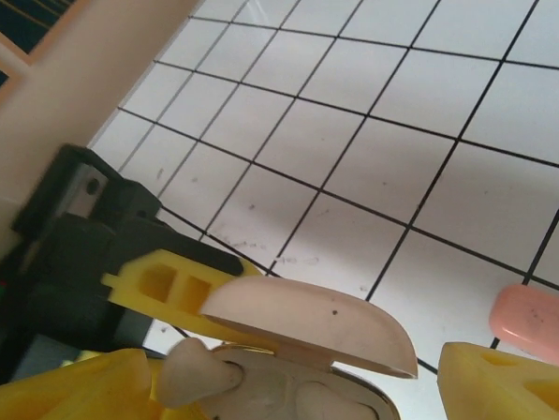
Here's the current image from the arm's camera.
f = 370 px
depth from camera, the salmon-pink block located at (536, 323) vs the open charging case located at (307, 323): farther
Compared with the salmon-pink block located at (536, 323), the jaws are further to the left in the image.
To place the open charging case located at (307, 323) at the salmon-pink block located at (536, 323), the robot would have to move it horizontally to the right in the image.
